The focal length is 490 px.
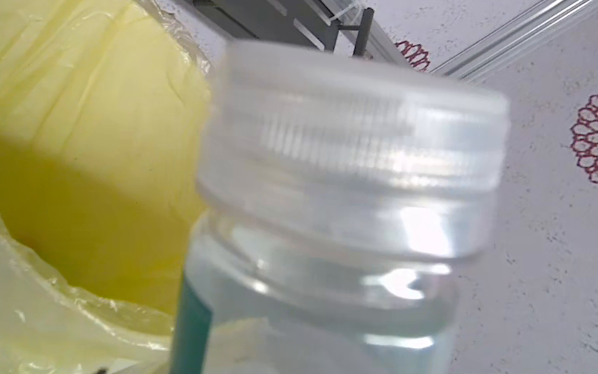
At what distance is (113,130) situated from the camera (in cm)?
45.3

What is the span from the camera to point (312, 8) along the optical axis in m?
0.553

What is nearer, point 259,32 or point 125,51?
point 125,51

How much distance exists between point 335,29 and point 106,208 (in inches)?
13.15

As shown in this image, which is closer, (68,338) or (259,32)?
(68,338)

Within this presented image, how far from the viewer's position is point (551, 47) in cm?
77.6

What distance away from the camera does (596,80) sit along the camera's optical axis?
2.432 ft

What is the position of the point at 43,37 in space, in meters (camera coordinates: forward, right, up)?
(0.369, -0.207, 0.113)

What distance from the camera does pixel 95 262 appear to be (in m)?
0.477

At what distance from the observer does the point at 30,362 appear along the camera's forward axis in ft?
0.807

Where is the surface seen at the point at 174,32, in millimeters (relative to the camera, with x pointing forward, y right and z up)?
(410, -111, 127)

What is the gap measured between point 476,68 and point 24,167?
0.689 metres

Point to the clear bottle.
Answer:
(351,139)

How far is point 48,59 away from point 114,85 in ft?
0.195

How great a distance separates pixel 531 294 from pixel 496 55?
0.348m

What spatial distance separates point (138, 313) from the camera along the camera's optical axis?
0.245 m

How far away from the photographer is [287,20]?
0.516m
